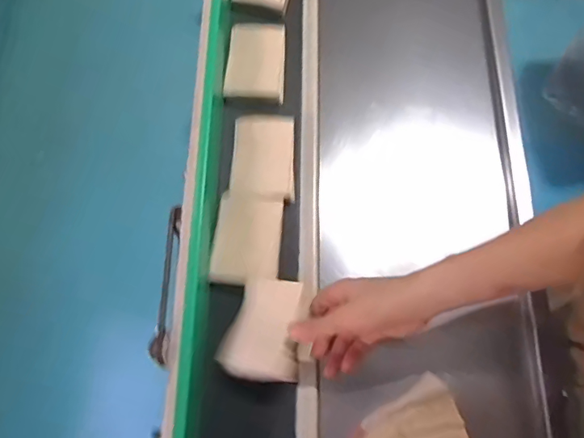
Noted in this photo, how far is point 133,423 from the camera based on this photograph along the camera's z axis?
1.13 m

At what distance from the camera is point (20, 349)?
921 millimetres

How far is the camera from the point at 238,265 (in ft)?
1.79

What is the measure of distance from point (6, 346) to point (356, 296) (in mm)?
759

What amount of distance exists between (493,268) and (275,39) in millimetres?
416

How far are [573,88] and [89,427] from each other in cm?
160.7

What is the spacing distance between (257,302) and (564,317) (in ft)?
1.09

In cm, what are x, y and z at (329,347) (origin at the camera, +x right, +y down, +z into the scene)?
(4.0, 13.7, 50.5)

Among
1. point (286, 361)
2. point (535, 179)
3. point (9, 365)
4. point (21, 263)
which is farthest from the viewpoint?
point (535, 179)

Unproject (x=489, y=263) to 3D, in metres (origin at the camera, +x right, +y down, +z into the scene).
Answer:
(0.168, 0.038, 0.395)

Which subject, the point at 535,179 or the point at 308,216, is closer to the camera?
the point at 308,216

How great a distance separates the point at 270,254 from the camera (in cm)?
54.5

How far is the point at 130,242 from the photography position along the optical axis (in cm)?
113.4

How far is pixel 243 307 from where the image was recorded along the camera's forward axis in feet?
1.71

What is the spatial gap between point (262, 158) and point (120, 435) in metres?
0.82

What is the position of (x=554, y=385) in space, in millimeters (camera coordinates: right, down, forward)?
(278, 176, 490)

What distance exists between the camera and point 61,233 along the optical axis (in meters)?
1.07

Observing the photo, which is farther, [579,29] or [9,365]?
[579,29]

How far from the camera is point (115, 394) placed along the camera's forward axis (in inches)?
44.31

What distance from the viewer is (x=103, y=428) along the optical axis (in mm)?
1076

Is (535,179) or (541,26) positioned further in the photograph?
(541,26)

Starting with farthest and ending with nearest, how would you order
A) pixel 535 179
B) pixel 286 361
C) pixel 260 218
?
pixel 535 179 → pixel 260 218 → pixel 286 361

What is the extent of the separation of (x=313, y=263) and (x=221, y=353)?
0.15 meters
